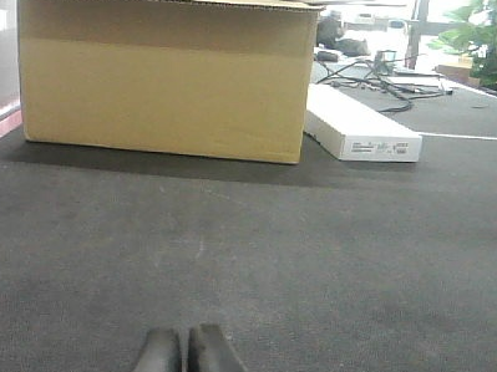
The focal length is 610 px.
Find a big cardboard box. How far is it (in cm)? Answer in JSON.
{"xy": [162, 67], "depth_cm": 93.9}
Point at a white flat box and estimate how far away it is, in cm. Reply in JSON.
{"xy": [361, 131], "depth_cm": 103.7}
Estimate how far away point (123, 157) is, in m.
0.955
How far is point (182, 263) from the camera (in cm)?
60.3
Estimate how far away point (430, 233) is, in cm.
72.4
